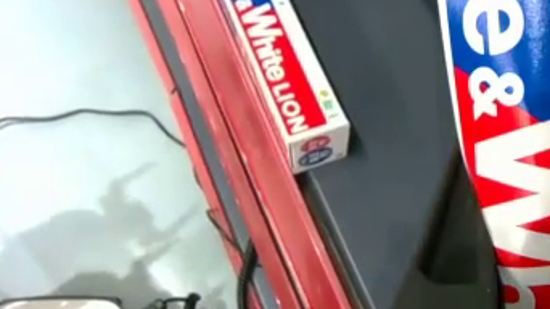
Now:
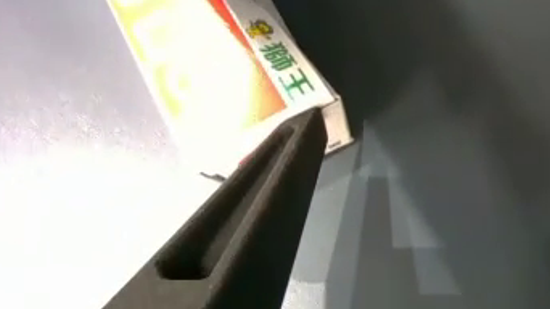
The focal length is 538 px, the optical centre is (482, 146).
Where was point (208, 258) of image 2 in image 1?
on the gripper
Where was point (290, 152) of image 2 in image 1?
on the gripper
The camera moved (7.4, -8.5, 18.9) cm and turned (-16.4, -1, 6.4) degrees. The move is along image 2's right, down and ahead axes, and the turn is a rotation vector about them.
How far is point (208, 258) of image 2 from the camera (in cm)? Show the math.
Same point in image 1: it moves with the camera, so can't triangulate
Estimated depth ≈ 8.7 cm
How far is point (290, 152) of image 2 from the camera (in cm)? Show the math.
Same point in image 1: it moves with the camera, so can't triangulate
Estimated depth ≈ 10.8 cm
